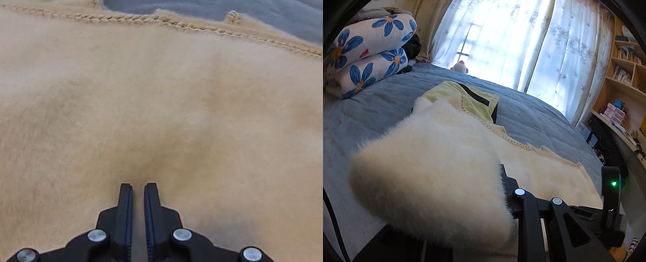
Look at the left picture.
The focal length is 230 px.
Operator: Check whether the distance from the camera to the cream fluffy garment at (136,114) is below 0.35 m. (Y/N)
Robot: Y
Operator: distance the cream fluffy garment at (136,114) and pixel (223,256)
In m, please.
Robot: The real-world distance between the cream fluffy garment at (136,114) and pixel (223,256) is approximately 0.10 m.
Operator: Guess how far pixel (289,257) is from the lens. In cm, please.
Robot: Looking through the camera, pixel (289,257) is about 11 cm away.
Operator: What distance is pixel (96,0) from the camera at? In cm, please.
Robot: Pixel (96,0) is at a depth of 25 cm.
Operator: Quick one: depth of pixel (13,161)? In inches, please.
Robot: In this image, the depth of pixel (13,161) is roughly 5 in.
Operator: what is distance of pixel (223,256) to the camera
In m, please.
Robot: Seen from the camera, pixel (223,256) lies at a depth of 0.07 m.
